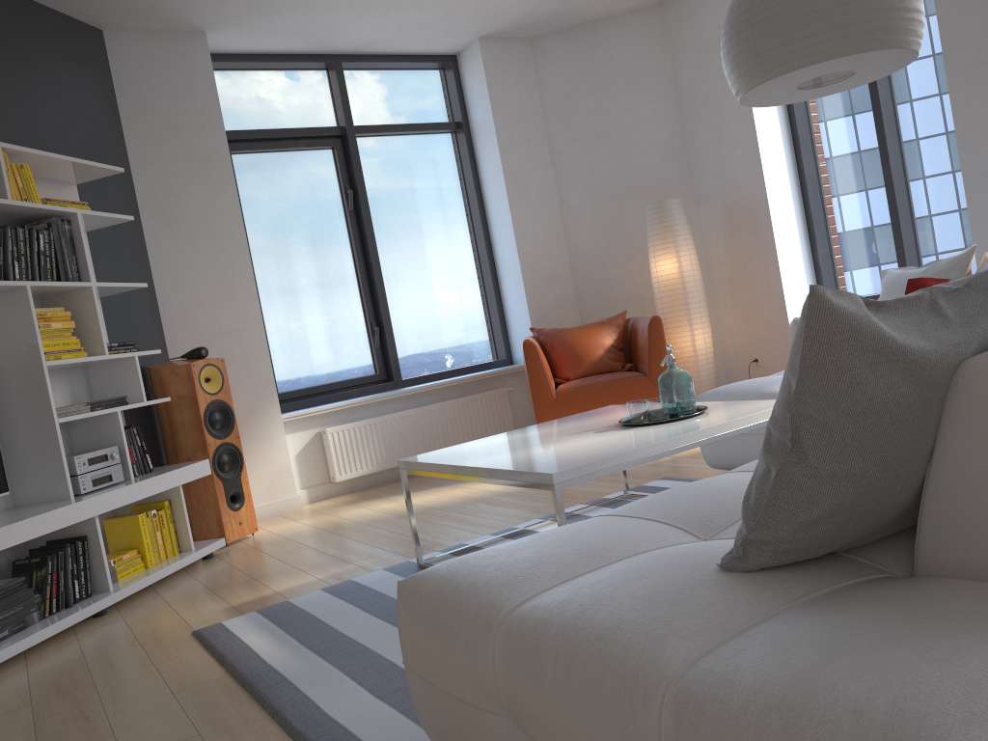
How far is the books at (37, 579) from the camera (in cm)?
349.9
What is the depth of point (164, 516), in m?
4.242
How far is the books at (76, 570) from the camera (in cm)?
367.9
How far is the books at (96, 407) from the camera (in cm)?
407.6
